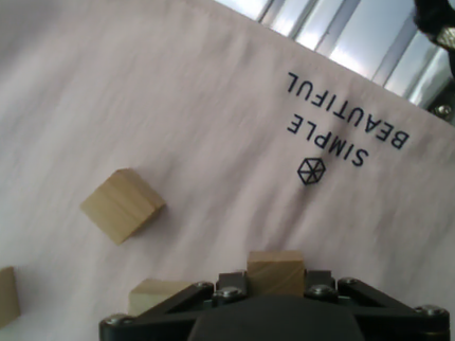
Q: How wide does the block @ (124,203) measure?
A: roughly 34 mm
